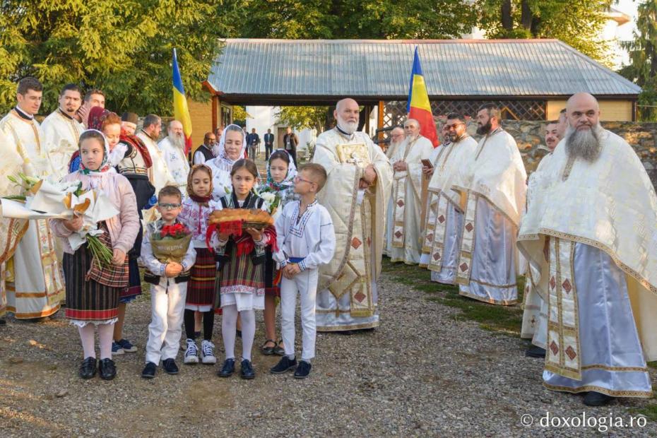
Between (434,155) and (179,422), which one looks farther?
(434,155)

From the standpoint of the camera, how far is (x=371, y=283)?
6367mm

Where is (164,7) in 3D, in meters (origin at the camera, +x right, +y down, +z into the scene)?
(-3.38, -4.37, 13.99)

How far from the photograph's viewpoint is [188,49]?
14.9 meters

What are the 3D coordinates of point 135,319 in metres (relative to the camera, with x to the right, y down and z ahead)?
(-1.86, 0.97, 6.55)

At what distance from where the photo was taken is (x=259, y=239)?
4.87 metres

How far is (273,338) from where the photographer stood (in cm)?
563

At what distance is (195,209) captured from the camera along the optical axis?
5.15 meters

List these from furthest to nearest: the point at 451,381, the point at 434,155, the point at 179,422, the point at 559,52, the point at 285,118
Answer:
the point at 285,118 → the point at 559,52 → the point at 434,155 → the point at 451,381 → the point at 179,422

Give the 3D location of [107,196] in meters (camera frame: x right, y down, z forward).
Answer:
(-1.54, -0.16, 4.73)

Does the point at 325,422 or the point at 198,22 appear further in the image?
the point at 198,22

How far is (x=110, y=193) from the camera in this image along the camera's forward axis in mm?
4879

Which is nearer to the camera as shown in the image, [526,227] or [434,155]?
[526,227]

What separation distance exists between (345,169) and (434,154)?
416cm

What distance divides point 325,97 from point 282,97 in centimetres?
130

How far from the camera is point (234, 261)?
492cm

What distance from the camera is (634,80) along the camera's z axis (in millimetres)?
33719

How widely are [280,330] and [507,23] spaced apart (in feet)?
90.3

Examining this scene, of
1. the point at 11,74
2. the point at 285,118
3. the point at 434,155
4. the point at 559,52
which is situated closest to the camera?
the point at 434,155

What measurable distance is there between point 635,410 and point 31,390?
3978 mm

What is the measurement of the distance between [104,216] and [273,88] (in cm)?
1622

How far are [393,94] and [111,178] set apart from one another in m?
16.0

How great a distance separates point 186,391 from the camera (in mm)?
4617
